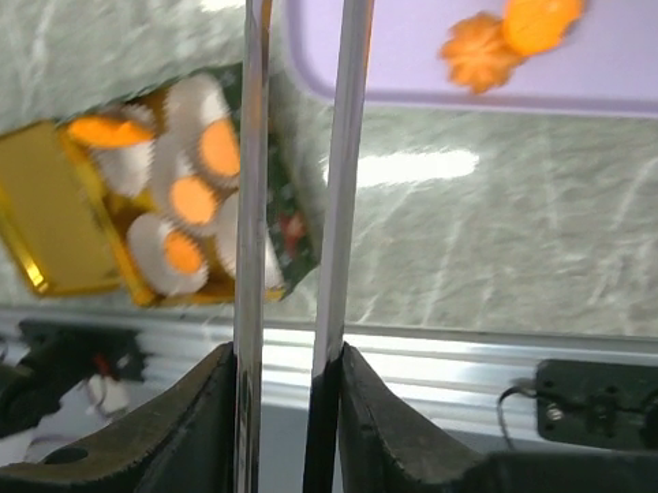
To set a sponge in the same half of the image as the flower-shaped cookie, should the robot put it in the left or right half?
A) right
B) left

A) right

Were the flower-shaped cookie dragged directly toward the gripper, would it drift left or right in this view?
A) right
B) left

B) left

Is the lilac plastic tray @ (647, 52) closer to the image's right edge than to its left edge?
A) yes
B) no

A) yes

